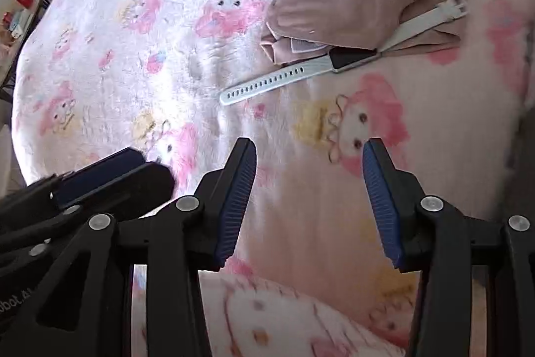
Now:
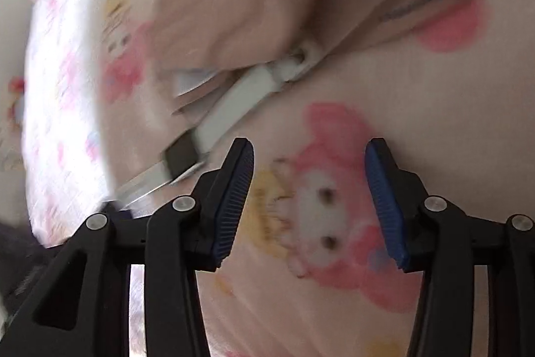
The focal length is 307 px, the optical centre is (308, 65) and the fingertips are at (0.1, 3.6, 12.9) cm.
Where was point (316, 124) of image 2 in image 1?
[368, 82]
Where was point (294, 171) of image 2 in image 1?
[347, 103]
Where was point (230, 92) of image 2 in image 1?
[320, 57]
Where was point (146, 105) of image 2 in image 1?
[243, 48]
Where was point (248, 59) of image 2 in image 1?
[350, 45]
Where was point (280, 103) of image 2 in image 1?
[353, 69]
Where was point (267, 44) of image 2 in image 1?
[365, 43]
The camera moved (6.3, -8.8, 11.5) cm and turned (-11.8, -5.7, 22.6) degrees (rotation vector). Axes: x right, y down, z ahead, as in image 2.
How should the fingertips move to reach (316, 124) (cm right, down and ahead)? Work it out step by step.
Same point in image 1: (368, 82)
Lens distortion: small
Corrected for the turn = (368, 82) rotated by (11.8, 5.7, -22.6) degrees = (390, -12)
Disparity in y = -12 - 124 = -136 px
Pixels from centre = -12 - 65 = -77 px
Depth = (focal length * move down - pixels from centre * move ahead) / disparity = (307 * (-8.8) - (-77) * 11.5) / (-136) = (-2701.6 - (-885.5)) / (-136) = -1816.1 / (-136) = 13.4 cm
Right of the camera = (x - centre x) * depth / focal length = (316 - 308) * 13.4 / 307 = 0.3 cm
Down from the camera = (y - centre y) * depth / focal length = (124 - 65) * 13.4 / 307 = 2.6 cm
Offset = (right, down, depth) - fingertips = (0.3, 2.6, 13.4) - (0.1, 3.6, 12.9) = (0.2, -1.0, 0.5) cm
Between the fingers? maybe
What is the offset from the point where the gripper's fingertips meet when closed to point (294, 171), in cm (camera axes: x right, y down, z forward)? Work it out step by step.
Same point in image 1: (347, 103)
Lens distortion: small
Corrected for the turn = (347, 103) rotated by (11.8, 5.7, -22.6) degrees = (377, 17)
Disparity in y = 17 - 171 = -154 px
Pixels from centre = 17 - 65 = -48 px
Depth = (focal length * move down - pixels from centre * move ahead) / disparity = (307 * (-8.8) - (-48) * 11.5) / (-154) = (-2701.6 - (-552)) / (-154) = -2149.6 / (-154) = 14.0 cm
Right of the camera ~ -0.7 cm
Down from the camera ~ 5.0 cm
Offset = (right, down, depth) - fingertips = (-0.7, 5.0, 14.0) - (0.1, 3.6, 12.9) = (-0.8, 1.4, 1.1) cm
Between the fingers? maybe
